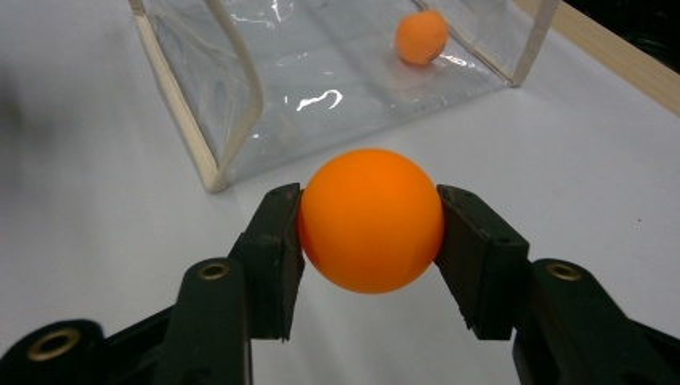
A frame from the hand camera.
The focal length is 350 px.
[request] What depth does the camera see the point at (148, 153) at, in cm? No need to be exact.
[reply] ~22cm.
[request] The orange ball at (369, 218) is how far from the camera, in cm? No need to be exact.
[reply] ~7cm.
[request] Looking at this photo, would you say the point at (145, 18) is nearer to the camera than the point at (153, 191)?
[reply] No.
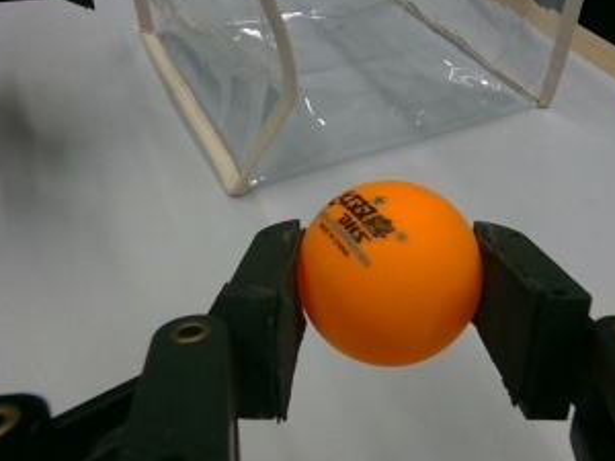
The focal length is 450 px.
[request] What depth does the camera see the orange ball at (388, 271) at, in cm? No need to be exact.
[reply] ~8cm.
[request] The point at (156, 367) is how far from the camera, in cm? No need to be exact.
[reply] ~6cm.
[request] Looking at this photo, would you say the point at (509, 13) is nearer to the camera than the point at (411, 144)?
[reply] No.
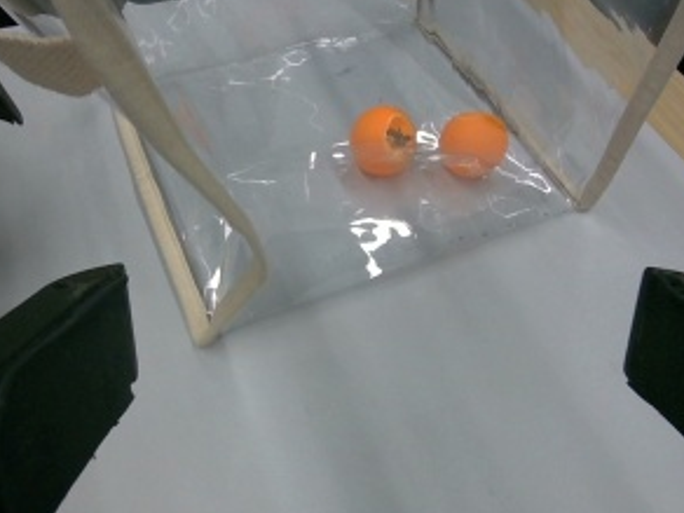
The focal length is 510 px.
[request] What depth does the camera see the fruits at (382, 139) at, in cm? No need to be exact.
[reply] ~30cm.
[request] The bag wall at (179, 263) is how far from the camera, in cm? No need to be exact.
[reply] ~27cm.
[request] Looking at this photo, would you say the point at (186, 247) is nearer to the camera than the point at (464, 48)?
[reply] Yes.
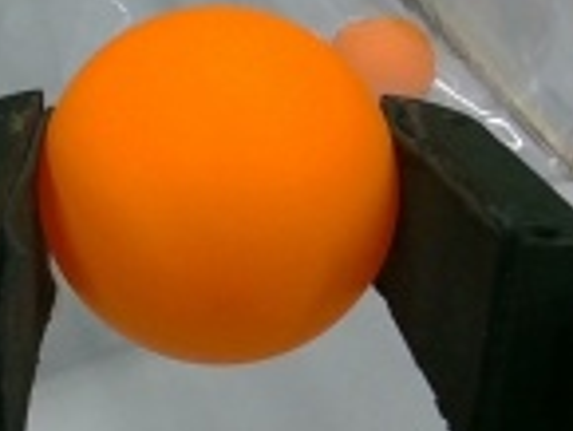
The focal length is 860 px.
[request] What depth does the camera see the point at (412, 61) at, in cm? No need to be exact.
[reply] ~31cm.
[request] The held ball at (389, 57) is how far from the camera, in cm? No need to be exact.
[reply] ~31cm.
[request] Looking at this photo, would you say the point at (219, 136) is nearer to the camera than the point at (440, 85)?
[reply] Yes.
